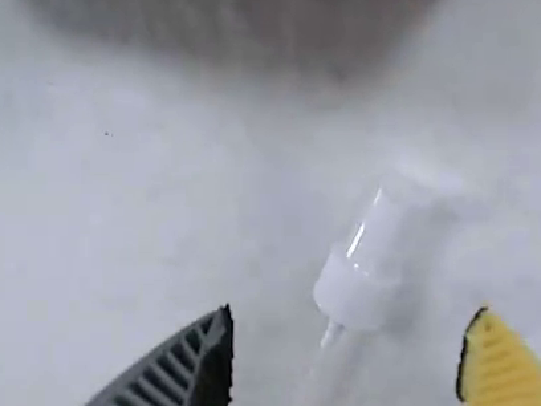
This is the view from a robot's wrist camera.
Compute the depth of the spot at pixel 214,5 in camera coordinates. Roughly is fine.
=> ~17 cm
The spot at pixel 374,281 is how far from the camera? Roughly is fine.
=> ~18 cm
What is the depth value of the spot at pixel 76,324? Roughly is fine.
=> ~24 cm
